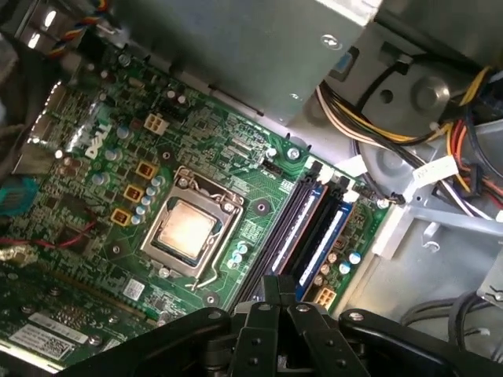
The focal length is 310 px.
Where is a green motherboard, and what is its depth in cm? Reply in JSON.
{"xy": [135, 137], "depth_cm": 21.4}
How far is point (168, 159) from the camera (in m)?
0.21
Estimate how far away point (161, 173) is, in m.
0.21
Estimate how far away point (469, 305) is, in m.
0.21
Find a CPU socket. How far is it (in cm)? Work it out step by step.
Position in the image: (200, 214)
Edge pixels: (172, 268), (214, 182)
Apparent size = sqrt((214 - 172)^2 + (268 - 182)^2) = 96 px
Physical size: about 6.7 cm
Distance from the camera = focal length * physical size / apparent size = 310 * 6.7 / 96 = 21.6 cm
